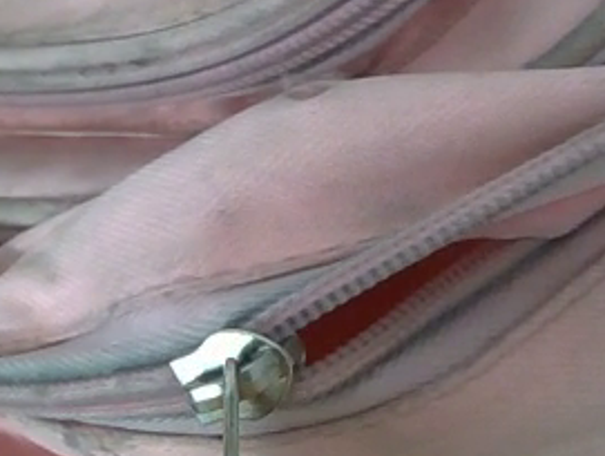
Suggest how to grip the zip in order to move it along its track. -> Pinch the metal pull tab
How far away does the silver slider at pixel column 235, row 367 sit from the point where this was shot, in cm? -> 9.5 centimetres
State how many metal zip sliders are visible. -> There is one metal zip slider visible.
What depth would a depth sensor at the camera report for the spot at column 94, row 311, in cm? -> 11.1 centimetres
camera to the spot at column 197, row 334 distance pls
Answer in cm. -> 10.1 centimetres
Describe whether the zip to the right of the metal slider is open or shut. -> Open
